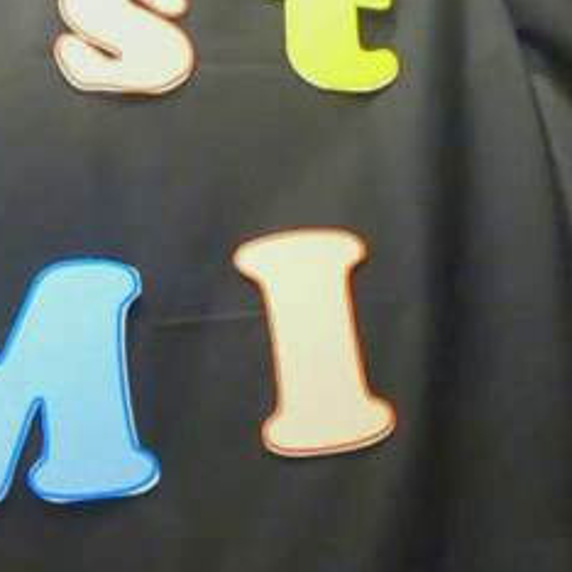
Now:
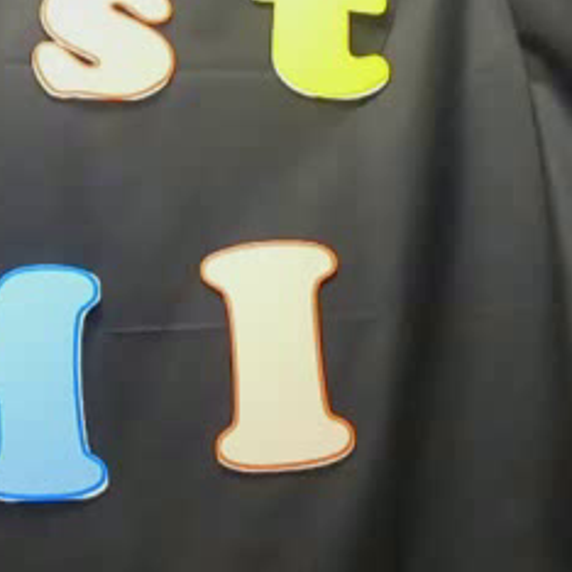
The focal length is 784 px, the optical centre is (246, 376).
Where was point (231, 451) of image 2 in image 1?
[277, 436]
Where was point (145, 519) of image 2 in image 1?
[197, 510]
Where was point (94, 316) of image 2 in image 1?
[135, 310]
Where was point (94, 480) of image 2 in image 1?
[144, 475]
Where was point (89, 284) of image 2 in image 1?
[128, 278]
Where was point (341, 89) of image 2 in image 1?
[354, 81]
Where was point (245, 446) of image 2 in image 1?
[290, 431]
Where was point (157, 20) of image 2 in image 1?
[174, 14]
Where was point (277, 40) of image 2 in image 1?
[290, 33]
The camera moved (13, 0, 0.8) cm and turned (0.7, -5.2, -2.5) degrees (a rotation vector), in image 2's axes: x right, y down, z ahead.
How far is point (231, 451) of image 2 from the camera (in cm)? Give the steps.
Same point in image 1: (277, 436)
Lens distortion: too large to triangulate
Depth ≈ 86.5 cm
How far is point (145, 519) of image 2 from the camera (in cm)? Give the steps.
Same point in image 1: (197, 510)
Lens distortion: too large to triangulate
Depth ≈ 83.8 cm
